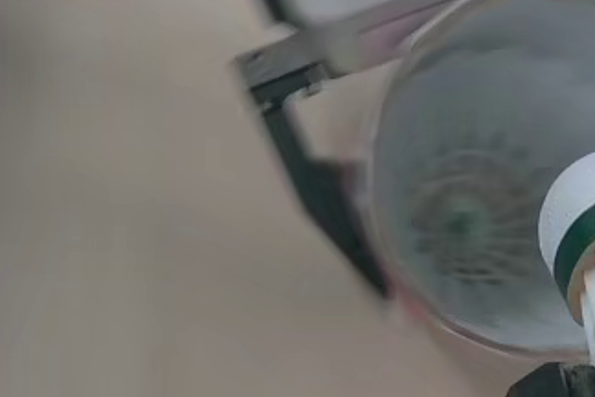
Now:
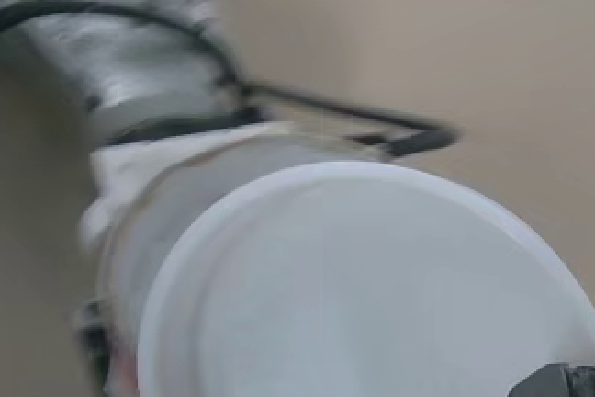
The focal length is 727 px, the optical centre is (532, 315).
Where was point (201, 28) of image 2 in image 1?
moved
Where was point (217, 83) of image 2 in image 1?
moved
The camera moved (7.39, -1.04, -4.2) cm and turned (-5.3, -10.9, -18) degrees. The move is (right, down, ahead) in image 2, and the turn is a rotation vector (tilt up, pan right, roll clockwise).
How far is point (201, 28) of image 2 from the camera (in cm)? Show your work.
In image 1: it moved, so can't triangulate
Depth: about 24.7 cm
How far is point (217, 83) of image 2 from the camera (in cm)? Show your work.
In image 1: it moved, so can't triangulate
Depth: about 24.6 cm
